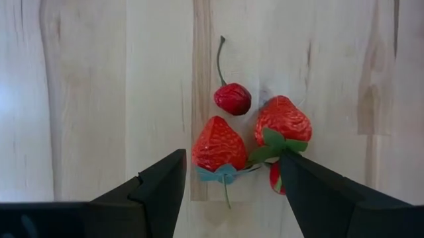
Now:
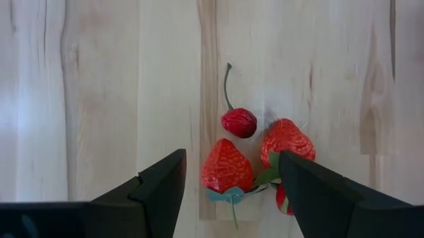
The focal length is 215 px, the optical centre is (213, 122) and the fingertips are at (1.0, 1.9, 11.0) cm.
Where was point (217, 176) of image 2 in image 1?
[208, 153]
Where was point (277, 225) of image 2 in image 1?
[271, 205]
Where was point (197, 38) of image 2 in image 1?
[188, 9]
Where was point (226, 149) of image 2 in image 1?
[219, 126]
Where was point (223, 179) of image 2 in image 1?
[215, 156]
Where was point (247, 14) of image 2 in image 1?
out of view
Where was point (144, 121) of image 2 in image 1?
[133, 98]
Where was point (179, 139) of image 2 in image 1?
[171, 118]
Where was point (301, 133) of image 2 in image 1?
[298, 110]
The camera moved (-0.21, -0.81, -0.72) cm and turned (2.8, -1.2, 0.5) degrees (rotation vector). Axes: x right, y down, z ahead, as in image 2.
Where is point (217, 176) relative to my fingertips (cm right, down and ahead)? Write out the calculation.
Match in image 1: (208, 153)
Lens distortion: small
Corrected for the turn = (208, 153) rotated by (-2.8, 1.2, -0.5) degrees = (213, 164)
Parallax in y = 164 - 176 = -12 px
Pixels from centre = 164 - 122 = 42 px
Depth = (focal length · move down - pixels from centre · move ahead) / parallax = (215 · (-0.81) - 42 · (-0.72)) / (-12) = (-174.15 - (-30.24)) / (-12) = -143.91 / (-12) = 12.0 cm
Right of the camera = (x - centre x) · depth / focal length = (217 - 213) · 12.0 / 215 = 0.2 cm
Down from the camera = (y - centre y) · depth / focal length = (176 - 122) · 12.0 / 215 = 3.0 cm
Offset = (right, down, depth) - fingertips = (0.2, 3.0, 12.0) - (1.0, 1.9, 11.0) = (-0.8, 1.1, 1.0) cm
Between the fingers? maybe
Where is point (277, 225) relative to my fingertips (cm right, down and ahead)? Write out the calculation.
Match in image 1: (271, 205)
Lens distortion: small
Corrected for the turn = (271, 205) rotated by (-2.8, 1.2, -0.5) degrees = (278, 217)
Parallax in y = 217 - 225 = -8 px, too small to triangulate
Depth ≈ 14.9 cm
Right of the camera = (x - centre x) · depth / focal length = (277 - 213) · 14.9 / 215 = 4.4 cm
Down from the camera = (y - centre y) · depth / focal length = (225 - 122) · 14.9 / 215 = 7.1 cm
Offset = (right, down, depth) - fingertips = (4.4, 7.1, 14.9) - (1.0, 1.9, 11.0) = (3.4, 5.2, 3.9) cm
Between the fingers? no
